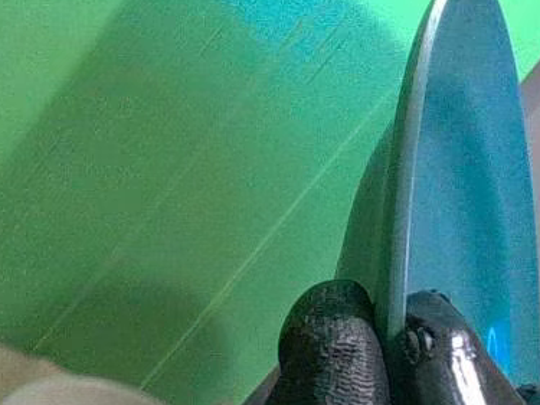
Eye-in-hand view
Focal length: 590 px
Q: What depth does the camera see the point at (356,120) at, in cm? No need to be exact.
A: 45 cm
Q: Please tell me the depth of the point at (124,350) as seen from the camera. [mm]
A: 448 mm
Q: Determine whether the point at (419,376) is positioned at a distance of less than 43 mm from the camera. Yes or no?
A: no
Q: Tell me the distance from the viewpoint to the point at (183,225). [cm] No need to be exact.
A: 43 cm
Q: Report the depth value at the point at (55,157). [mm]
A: 384 mm
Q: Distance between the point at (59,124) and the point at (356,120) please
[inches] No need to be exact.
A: 8 in
